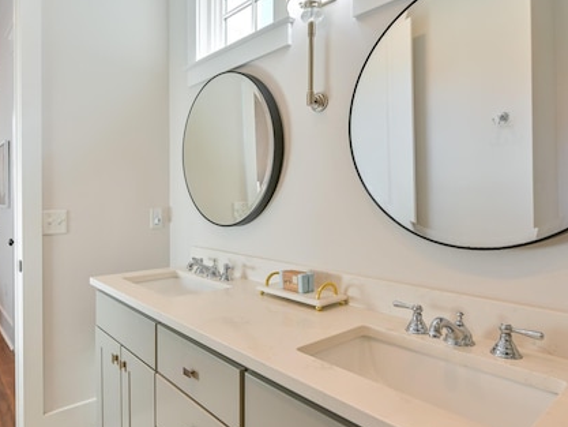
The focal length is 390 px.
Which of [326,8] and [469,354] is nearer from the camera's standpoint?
[469,354]

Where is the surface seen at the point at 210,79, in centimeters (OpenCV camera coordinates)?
(-38, -68, 194)

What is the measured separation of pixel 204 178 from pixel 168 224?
482 mm

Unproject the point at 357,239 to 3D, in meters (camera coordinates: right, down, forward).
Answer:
(0.24, 0.09, 1.36)

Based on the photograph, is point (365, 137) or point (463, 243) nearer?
point (463, 243)

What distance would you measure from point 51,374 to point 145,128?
1.37 metres

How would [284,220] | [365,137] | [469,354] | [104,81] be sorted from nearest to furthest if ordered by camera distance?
[469,354]
[365,137]
[284,220]
[104,81]

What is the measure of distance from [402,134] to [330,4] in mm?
581

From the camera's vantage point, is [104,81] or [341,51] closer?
[341,51]

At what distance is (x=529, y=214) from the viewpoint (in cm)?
99

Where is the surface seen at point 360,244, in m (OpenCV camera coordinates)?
(0.25, 0.11, 1.35)

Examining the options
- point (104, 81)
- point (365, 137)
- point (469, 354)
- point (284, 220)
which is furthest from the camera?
point (104, 81)

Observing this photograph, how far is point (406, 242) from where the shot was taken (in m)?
1.24

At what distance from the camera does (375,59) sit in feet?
4.17

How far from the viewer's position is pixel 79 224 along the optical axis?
1.91 metres

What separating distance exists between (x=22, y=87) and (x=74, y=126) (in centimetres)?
28

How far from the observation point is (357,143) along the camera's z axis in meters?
1.32

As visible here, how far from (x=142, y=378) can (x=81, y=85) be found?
4.83 ft

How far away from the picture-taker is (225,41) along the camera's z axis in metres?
2.08

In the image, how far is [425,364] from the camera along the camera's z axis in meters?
1.02

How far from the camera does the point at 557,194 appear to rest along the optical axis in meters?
0.95

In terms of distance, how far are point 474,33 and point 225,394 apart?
3.70 ft

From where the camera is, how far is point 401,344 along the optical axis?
1067 mm
